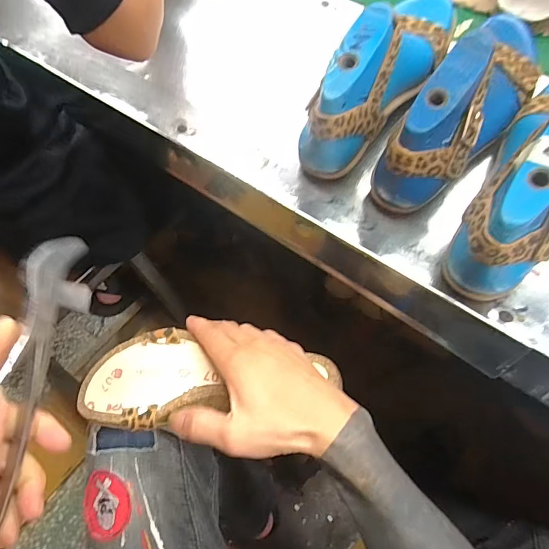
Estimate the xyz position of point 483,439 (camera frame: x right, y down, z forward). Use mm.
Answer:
(478, 383, 917)

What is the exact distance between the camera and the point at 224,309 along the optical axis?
127.4cm

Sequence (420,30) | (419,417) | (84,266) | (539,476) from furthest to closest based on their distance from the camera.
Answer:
(419,417), (539,476), (84,266), (420,30)

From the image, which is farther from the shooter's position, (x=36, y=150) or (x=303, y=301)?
(x=303, y=301)

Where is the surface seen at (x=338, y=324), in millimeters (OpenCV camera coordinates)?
(181, 150, 1170)

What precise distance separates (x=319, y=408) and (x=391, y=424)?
0.901 metres

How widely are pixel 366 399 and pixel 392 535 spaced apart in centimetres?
91.2

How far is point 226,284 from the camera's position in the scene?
1258 mm

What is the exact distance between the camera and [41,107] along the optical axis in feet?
1.736

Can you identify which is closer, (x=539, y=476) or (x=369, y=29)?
(x=369, y=29)

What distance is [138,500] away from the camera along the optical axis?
1.120ft

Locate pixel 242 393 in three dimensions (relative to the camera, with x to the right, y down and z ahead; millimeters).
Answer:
(-24, 92, 301)

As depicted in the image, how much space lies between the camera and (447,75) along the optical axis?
32.5 cm

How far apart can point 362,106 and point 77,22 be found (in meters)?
0.229

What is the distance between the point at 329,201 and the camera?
0.394 meters

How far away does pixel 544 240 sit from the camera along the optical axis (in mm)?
303

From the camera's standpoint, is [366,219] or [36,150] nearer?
[366,219]

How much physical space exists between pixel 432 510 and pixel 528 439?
2.331 ft

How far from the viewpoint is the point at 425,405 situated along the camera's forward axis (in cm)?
102.4

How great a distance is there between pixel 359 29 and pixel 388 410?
0.975m

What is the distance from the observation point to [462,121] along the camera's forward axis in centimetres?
35.0

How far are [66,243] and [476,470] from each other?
1.020 metres

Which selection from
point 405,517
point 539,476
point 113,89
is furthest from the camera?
point 539,476
